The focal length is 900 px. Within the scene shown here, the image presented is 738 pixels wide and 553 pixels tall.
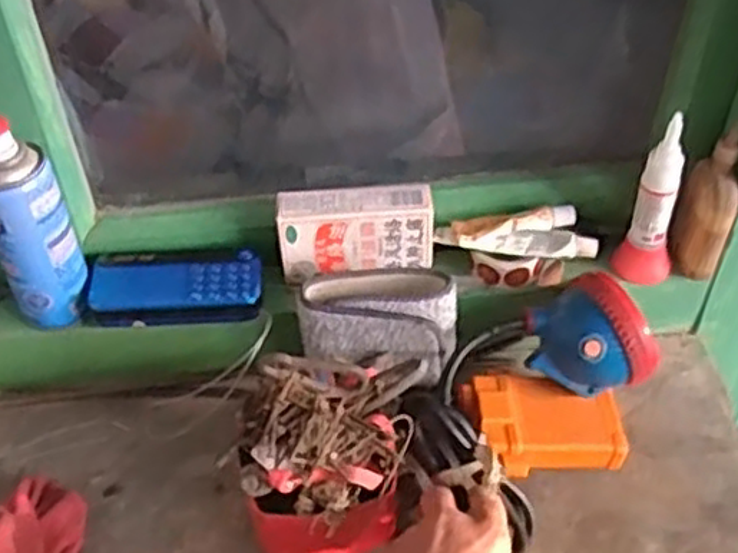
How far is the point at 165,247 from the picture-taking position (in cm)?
64.3

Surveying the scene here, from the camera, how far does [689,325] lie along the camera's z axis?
68.3 cm

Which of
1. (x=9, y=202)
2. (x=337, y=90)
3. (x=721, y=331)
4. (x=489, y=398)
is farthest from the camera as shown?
(x=337, y=90)

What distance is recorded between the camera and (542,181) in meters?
0.658

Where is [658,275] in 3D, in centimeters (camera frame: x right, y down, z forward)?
(20.3, -0.1, 63.7)

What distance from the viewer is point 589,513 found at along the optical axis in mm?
595

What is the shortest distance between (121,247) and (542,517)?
346 millimetres

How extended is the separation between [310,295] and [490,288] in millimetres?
131

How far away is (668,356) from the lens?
674mm

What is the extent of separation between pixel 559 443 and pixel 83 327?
339 mm

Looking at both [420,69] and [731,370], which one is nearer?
[731,370]

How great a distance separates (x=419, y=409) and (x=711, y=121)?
0.884ft

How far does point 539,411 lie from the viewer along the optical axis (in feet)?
1.961

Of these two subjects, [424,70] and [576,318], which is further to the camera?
[424,70]

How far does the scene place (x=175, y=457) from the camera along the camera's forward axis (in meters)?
0.621

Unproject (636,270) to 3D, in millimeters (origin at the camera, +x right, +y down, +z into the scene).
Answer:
(188, -5, 637)

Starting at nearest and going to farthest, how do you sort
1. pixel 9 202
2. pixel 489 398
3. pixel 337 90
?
1. pixel 9 202
2. pixel 489 398
3. pixel 337 90

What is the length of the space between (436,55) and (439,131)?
0.859 ft

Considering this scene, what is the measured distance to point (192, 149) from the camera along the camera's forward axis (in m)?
1.526

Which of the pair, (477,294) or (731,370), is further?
(731,370)

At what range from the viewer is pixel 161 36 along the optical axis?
1469mm

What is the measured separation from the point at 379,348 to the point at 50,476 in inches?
9.72

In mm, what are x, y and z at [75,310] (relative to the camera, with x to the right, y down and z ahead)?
(-205, 23, 618)
